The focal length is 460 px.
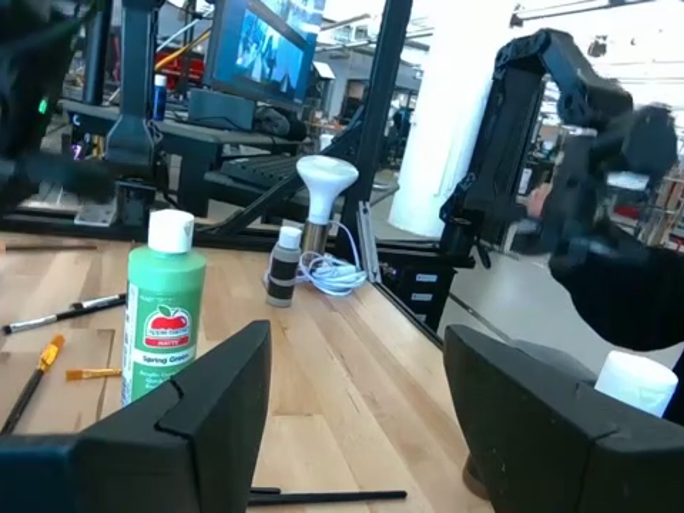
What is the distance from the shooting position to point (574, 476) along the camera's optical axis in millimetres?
63

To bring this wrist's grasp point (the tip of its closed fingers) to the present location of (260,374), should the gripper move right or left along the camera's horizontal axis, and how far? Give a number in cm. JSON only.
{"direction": "left", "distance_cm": 2.1}

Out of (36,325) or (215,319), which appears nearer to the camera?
(36,325)

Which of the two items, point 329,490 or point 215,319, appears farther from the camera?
point 215,319

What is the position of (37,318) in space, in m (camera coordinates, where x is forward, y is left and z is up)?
(0.431, 0.297, -0.061)

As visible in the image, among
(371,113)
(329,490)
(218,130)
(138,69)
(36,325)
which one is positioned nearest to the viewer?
(329,490)

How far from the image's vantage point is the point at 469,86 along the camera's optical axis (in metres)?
2.97

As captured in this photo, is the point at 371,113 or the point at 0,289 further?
the point at 371,113

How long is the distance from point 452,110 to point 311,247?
2.63 m

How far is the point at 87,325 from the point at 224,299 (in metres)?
0.16

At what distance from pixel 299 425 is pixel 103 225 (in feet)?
1.46

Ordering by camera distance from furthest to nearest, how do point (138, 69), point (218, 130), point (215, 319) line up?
point (218, 130)
point (138, 69)
point (215, 319)

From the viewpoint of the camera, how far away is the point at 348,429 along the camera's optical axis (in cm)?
38.3

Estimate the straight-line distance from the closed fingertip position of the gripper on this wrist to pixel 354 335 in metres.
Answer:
0.43

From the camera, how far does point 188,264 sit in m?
0.30

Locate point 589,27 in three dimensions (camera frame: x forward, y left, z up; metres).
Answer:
(4.167, -2.170, 2.013)

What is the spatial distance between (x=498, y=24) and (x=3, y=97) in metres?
3.08

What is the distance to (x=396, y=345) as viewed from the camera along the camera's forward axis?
0.54 m

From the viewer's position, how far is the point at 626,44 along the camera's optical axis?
4091 millimetres

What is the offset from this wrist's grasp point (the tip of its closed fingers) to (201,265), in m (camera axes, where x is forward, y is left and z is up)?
(0.196, 0.099, 0.014)

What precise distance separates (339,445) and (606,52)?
483.7 cm

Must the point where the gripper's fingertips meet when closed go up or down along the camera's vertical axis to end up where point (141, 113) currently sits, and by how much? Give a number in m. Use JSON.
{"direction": "up", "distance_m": 0.220}

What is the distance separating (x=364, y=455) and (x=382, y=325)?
0.23 meters

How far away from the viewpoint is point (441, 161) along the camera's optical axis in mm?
3143

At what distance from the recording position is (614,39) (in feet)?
13.50

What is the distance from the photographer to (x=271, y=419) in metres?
0.37

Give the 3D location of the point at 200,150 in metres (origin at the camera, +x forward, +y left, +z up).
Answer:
(0.770, 0.241, 0.179)
